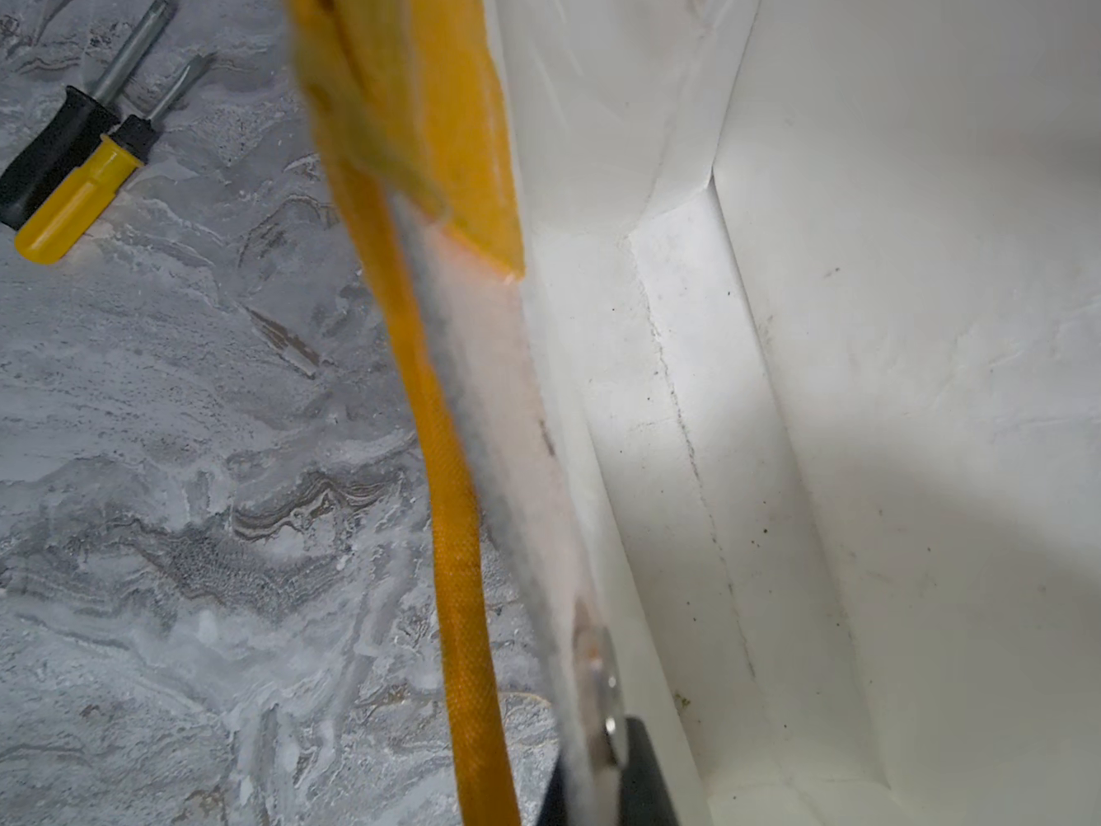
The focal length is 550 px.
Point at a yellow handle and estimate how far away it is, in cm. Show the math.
Location: (88, 188)
Endpoints: (28, 258), (124, 149)
Size in the image = sqrt((124 - 28)**2 + (258 - 149)**2) = 145 px
True size ~ 7.2 cm
Distance from the camera = focal length * true size / size in the image = 550 * 7.2 / 145 = 27.3 cm
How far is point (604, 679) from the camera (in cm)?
8.2
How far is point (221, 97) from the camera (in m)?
0.307
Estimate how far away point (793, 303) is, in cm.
25.6
